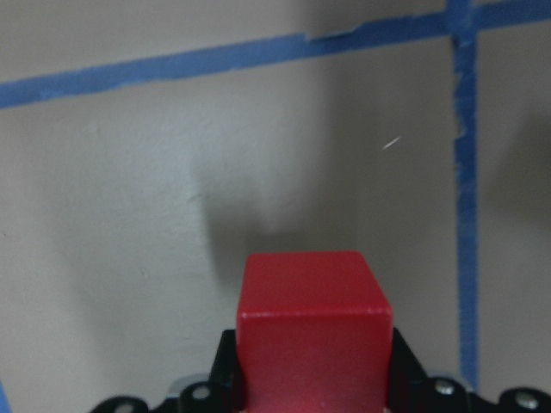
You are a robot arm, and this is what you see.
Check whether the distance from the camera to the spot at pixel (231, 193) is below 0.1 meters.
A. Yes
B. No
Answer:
B
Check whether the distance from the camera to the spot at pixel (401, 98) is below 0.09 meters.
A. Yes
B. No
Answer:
B
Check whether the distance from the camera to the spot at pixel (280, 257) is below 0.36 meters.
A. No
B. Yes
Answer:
B
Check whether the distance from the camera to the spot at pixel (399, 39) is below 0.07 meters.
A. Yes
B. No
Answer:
B
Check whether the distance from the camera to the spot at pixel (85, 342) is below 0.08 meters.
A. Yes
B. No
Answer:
B
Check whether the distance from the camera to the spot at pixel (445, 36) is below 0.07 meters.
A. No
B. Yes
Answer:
A
